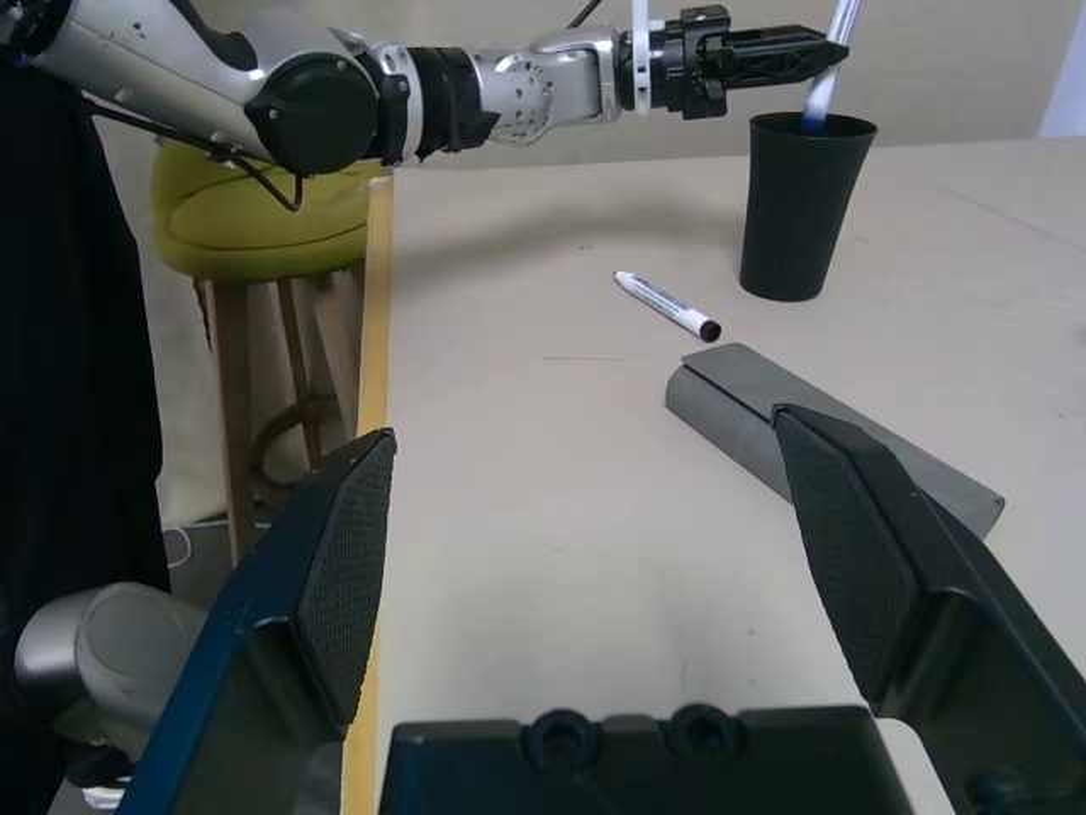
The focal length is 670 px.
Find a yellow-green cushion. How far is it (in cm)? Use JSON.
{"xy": [224, 230], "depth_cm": 83.5}
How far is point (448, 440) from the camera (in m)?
0.36
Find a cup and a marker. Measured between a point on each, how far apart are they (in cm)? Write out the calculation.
Cup: at (805, 170), depth ≈ 43.2 cm
Marker: at (681, 313), depth ≈ 45.7 cm
Gap across the image ≈ 11.8 cm
Depth gap = 45.7 - 43.2 = 2.5 cm
Straight-line distance = √(gap across the image² + depth gap²) = √(11.8² + 2.5²) = 12.1 cm
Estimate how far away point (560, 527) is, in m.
0.31
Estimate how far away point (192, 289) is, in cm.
114.9
